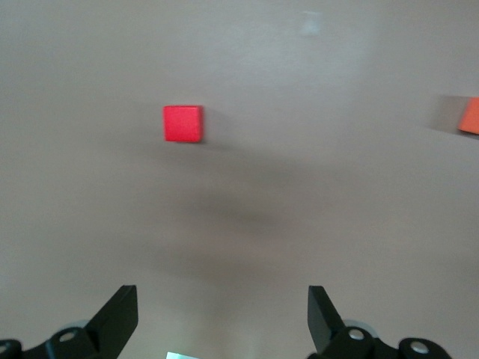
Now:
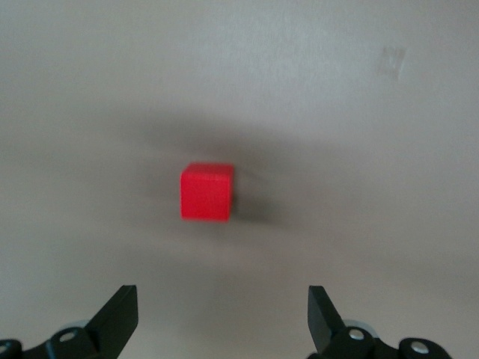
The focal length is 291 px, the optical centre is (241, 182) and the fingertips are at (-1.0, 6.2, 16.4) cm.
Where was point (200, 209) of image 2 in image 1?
[178, 133]
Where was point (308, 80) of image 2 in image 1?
[253, 39]
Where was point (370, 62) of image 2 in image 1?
[297, 23]
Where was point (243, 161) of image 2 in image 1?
[210, 102]
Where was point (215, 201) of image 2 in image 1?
[189, 127]
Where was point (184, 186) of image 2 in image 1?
[166, 115]
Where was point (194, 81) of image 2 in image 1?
[172, 43]
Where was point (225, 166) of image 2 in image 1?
[196, 106]
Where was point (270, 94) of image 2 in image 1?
[226, 51]
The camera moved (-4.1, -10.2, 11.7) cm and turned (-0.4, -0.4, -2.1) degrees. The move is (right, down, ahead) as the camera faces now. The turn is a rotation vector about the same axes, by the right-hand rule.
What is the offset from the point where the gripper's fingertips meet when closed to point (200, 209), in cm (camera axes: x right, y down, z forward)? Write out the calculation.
Match in image 1: (178, 133)
Lens distortion: small
Without the rotation = (178, 133) rotated by (0.4, 0.4, 2.1) degrees = (182, 129)
Parallax in y = 129 - 209 = -80 px
Pixels from centre = 129 - 182 = -53 px
Depth = (focal length × move down - pixels from centre × move ahead) / parallax = (291 × (-10.2) - (-53) × 11.7) / (-80) = (-2968.2 - (-620.1)) / (-80) = -2348.1 / (-80) = 29.4 cm
Right of the camera = (x - centre x) × depth / focal length = (200 - 241) × 29.4 / 291 = -4.1 cm
Down from the camera = (y - centre y) × depth / focal length = (209 - 182) × 29.4 / 291 = 2.7 cm
Offset = (right, down, depth) - fingertips = (-4.1, 2.7, 29.4) - (-1.0, 6.2, 16.4) = (-3.1, -3.5, 13.0) cm
If I closed now, would that point be between the fingertips? no
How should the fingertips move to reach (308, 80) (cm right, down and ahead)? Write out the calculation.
Match in image 1: (253, 39)
Lens distortion: small
Without the rotation = (253, 39) rotated by (0.4, 0.4, 2.1) degrees = (260, 37)
Parallax in x = 260 - 308 = -48 px
Pixels from centre = 260 - 241 = 19 px
Depth = (focal length × move right - pixels from centre × move ahead) / parallax = (291 × (-4.1) - 19 × 11.7) / (-48) = (-1193.1 - 222.3) / (-48) = -1415.4 / (-48) = 29.5 cm
Right of the camera = (x - centre x) × depth / focal length = (308 - 241) × 29.5 / 291 = 6.8 cm
Down from the camera = (y - centre y) × depth / focal length = (80 - 182) × 29.5 / 291 = -10.3 cm
Offset = (right, down, depth) - fingertips = (6.8, -10.3, 29.5) - (-1.0, 6.2, 16.4) = (7.8, -16.5, 13.1) cm
If I closed now, would that point be between the fingertips? no
